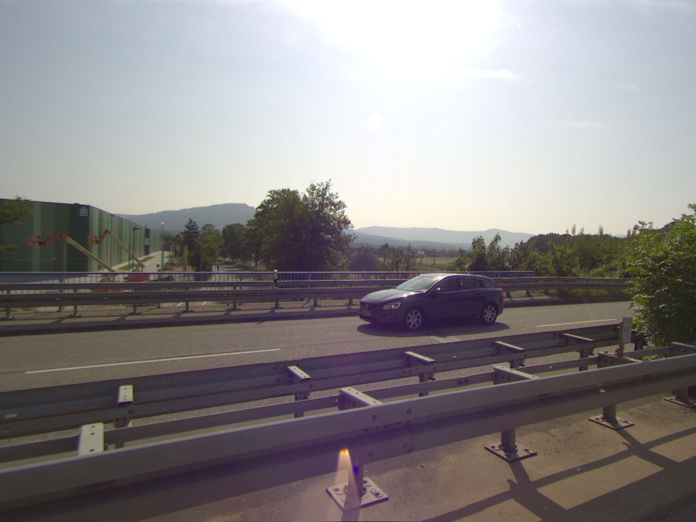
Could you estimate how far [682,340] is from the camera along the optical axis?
5065 millimetres

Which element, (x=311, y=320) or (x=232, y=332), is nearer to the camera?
(x=232, y=332)

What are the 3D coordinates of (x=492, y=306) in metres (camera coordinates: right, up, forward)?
(4.27, -1.30, 12.45)

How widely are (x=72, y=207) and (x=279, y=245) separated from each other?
53280 mm

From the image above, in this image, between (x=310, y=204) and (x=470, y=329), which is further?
(x=310, y=204)

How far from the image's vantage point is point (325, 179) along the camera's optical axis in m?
48.3

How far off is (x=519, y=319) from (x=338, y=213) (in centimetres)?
3712

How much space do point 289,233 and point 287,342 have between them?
146 ft

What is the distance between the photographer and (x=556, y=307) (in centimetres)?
1631

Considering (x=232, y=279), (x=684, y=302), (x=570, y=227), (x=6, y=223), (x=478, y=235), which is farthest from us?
(x=570, y=227)

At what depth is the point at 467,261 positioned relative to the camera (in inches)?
1270

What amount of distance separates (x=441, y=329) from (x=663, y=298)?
600 cm

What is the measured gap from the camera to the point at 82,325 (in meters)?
10.6

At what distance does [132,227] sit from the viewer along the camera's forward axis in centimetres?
3347

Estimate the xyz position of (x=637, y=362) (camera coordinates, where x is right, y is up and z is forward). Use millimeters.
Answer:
(2346, -791, 3357)

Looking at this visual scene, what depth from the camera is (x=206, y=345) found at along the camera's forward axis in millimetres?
8762

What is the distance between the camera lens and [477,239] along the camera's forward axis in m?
27.9

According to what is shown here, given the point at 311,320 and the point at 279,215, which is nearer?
the point at 311,320

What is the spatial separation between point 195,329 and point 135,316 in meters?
2.00

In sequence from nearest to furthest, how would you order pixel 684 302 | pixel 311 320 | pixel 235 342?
pixel 684 302
pixel 235 342
pixel 311 320

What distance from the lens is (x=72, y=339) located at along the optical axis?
913 centimetres

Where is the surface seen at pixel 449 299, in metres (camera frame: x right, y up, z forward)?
(2.82, -1.02, 11.75)

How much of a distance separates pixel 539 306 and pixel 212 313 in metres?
12.2
